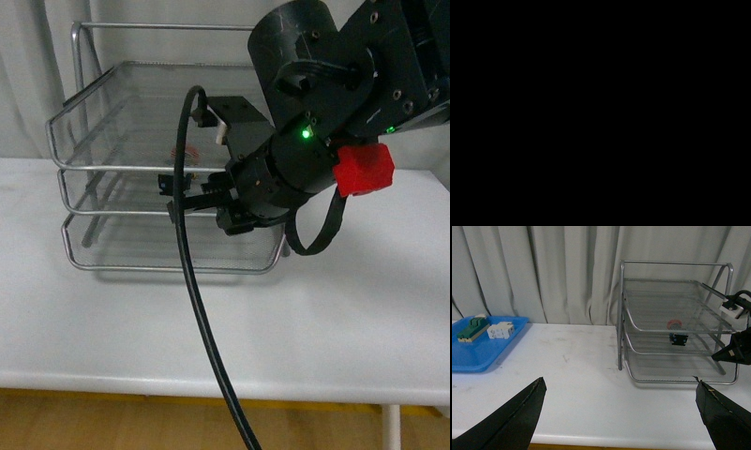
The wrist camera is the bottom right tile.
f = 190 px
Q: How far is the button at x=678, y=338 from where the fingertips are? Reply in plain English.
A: About 447 mm straight-line.
